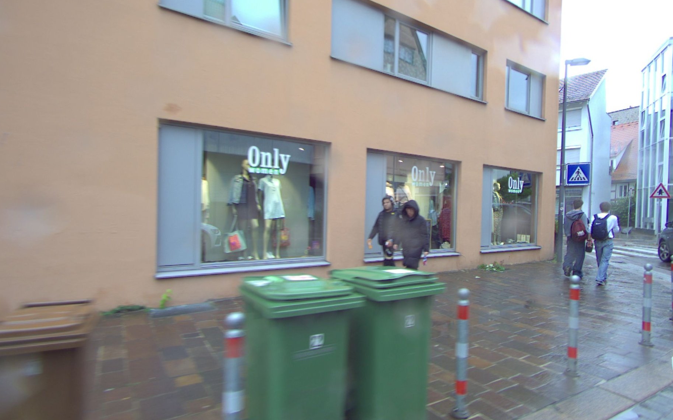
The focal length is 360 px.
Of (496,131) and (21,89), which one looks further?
(496,131)

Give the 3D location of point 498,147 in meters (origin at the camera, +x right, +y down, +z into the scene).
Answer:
(4.49, -1.66, 9.99)

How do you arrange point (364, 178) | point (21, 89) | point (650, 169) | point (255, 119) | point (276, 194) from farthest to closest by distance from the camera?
point (650, 169) → point (364, 178) → point (276, 194) → point (255, 119) → point (21, 89)

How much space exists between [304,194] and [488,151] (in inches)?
209

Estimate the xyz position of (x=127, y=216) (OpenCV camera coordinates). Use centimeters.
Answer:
(-293, 9, 510)

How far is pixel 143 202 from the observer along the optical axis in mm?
5222

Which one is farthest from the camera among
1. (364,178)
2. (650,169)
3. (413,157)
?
(650,169)

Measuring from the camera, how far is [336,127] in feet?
23.0

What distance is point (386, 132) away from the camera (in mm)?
7700

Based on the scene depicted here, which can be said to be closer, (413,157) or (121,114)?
(121,114)

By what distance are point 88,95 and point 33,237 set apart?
1893 mm

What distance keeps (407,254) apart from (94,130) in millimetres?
5058

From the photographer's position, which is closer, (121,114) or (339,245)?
(121,114)

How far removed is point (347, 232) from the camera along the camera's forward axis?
23.7 ft

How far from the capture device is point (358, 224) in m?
7.35

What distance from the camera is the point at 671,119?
25504 mm

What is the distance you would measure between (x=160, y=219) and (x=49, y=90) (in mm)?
2043

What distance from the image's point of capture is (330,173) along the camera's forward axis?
6976mm

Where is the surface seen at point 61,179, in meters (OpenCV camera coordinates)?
(-3.55, -0.37, 4.70)

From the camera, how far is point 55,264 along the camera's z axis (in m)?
4.66

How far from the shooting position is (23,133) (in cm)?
449

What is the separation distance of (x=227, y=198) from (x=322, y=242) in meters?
1.93

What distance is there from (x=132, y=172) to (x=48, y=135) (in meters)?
1.01
